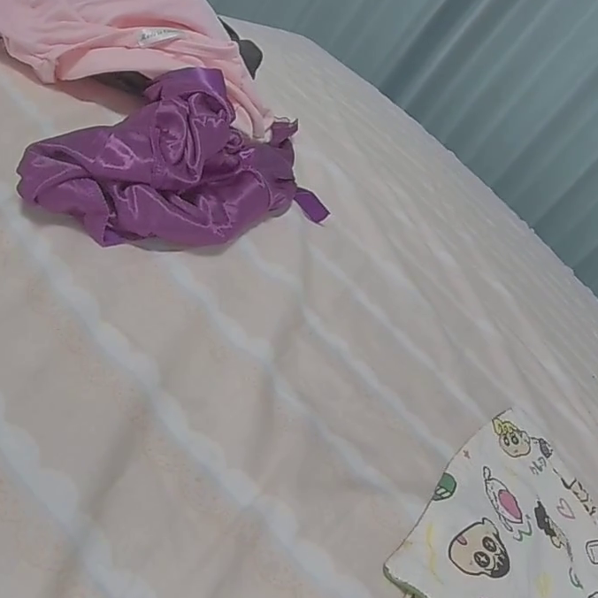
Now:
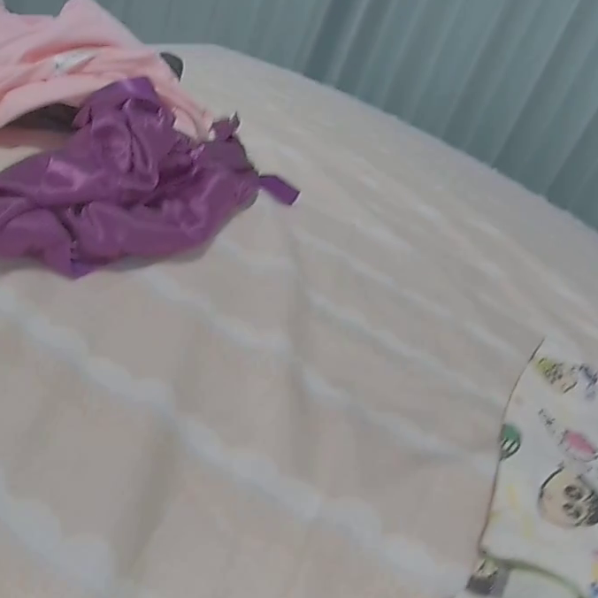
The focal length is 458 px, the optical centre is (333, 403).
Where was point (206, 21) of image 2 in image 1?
[302, 10]
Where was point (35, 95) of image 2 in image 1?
[116, 60]
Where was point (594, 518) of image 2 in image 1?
[498, 572]
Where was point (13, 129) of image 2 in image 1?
[88, 82]
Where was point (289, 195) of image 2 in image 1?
[319, 213]
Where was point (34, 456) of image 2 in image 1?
[33, 394]
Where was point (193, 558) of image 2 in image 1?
[138, 511]
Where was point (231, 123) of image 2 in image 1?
[289, 127]
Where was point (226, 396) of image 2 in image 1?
[204, 385]
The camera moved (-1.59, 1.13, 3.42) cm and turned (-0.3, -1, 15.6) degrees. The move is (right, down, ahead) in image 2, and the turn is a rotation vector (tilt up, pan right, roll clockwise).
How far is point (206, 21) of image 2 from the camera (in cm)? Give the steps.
In image 1: (302, 10)
Lens distortion: too large to triangulate
Depth: about 126.1 cm
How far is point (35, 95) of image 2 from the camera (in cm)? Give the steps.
In image 1: (116, 60)
Lens distortion: too large to triangulate
Depth: about 29.7 cm
